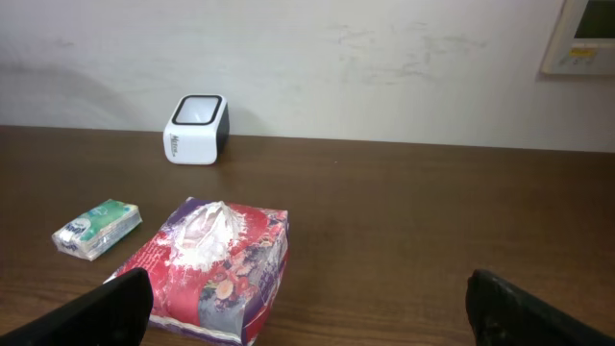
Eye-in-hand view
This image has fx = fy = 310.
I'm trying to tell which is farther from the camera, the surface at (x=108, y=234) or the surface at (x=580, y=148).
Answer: surface at (x=580, y=148)
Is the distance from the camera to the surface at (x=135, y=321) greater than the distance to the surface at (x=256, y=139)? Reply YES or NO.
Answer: NO.
